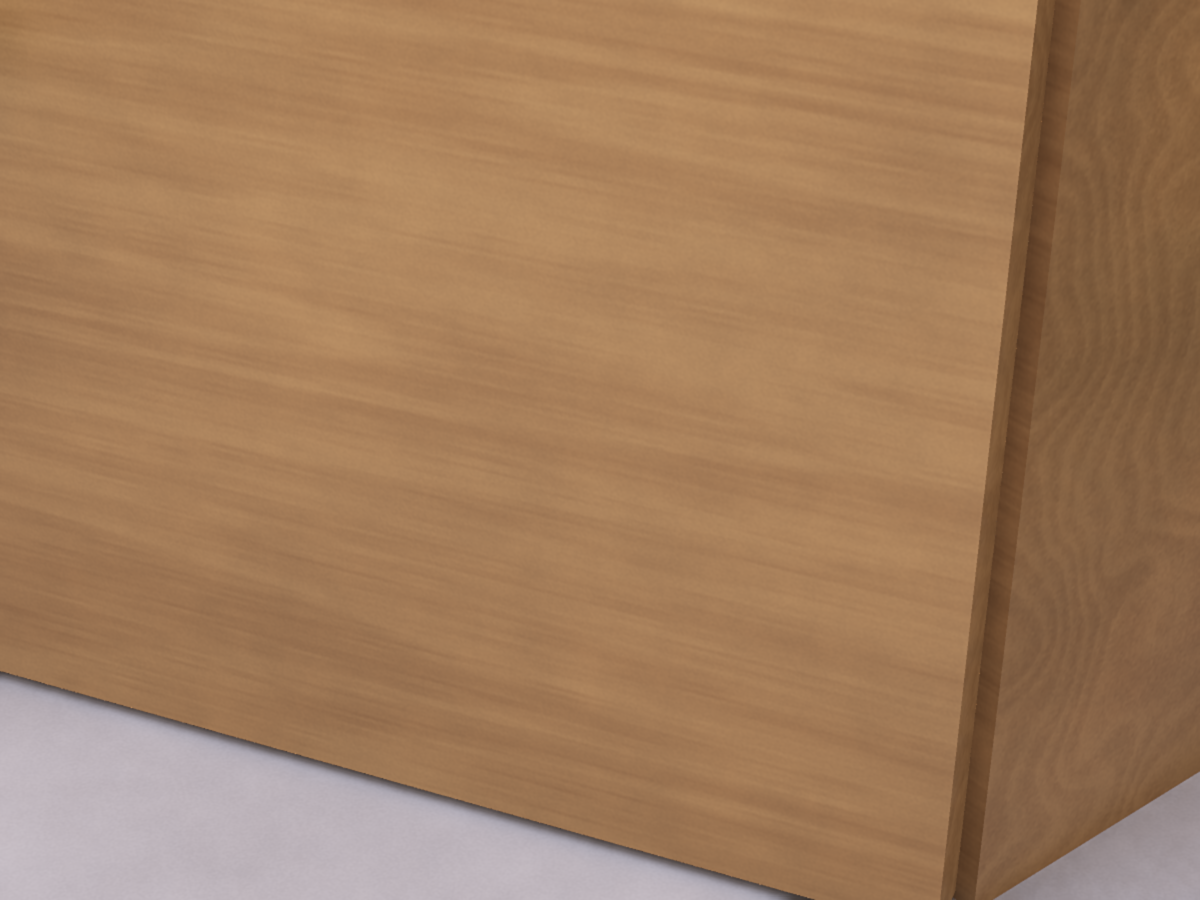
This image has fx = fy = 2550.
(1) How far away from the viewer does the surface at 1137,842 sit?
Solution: 0.551m
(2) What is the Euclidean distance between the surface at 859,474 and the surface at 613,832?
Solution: 0.112m
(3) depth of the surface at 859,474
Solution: 0.474m
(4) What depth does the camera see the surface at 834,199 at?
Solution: 0.448m
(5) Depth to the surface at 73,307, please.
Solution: 0.530m
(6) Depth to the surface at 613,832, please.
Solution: 0.542m
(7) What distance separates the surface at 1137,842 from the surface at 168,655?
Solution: 0.217m
